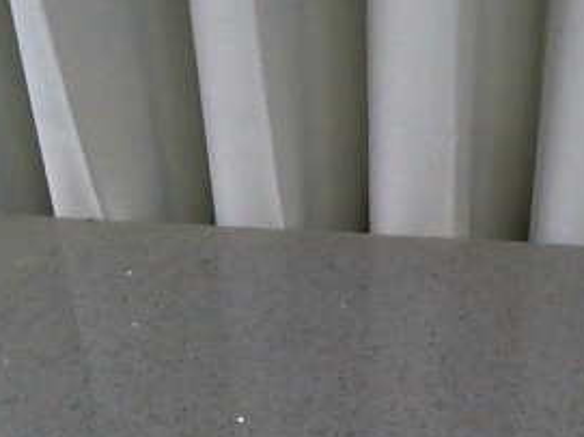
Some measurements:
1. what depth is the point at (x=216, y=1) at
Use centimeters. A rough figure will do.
It's roughly 63 centimeters from the lens.
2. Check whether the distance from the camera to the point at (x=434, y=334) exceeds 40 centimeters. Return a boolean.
true
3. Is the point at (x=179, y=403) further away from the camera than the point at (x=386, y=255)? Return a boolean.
false
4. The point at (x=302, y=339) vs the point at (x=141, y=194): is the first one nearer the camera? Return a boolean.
true
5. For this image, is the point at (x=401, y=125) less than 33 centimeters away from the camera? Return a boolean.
false
